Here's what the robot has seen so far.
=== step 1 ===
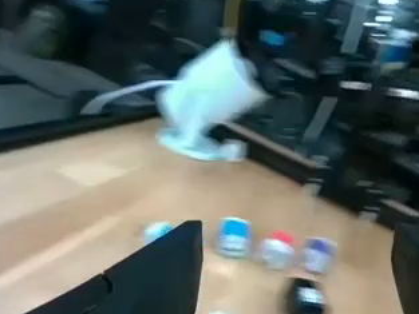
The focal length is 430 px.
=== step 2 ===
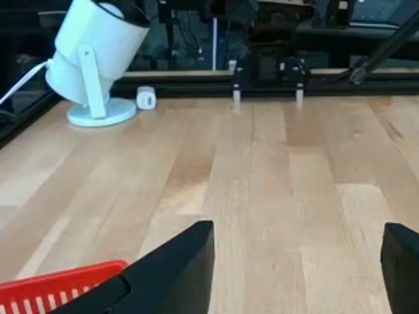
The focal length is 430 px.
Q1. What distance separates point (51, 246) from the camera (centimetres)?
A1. Point (51, 246) lies at roughly 40.8 cm from the camera.

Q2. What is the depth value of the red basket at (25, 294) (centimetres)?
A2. The distance between the lens and the red basket at (25, 294) is 28.0 cm.

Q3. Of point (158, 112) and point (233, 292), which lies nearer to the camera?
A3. Of point (158, 112) and point (233, 292), the lower depth value goes to point (233, 292).

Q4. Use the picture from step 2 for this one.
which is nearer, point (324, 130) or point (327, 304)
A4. When point (324, 130) and point (327, 304) are compared by distance to the camera, the closer is point (327, 304).

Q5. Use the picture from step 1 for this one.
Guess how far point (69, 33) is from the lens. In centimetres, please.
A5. From the lens, point (69, 33) is about 376.3 cm away.

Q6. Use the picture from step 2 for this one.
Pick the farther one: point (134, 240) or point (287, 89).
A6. Of point (134, 240) and point (287, 89), the more remote from the camera is point (287, 89).

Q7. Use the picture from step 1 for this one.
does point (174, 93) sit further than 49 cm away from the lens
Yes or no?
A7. Yes

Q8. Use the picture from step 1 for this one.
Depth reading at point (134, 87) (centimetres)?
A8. From the lens, point (134, 87) is about 73.6 cm away.

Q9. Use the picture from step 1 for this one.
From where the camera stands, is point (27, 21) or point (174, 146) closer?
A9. In the depth comparison of point (27, 21) and point (174, 146), the closer one is point (174, 146).

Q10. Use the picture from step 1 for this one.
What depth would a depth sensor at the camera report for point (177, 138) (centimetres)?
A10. Measured from the camera, point (177, 138) is 70.8 cm away.

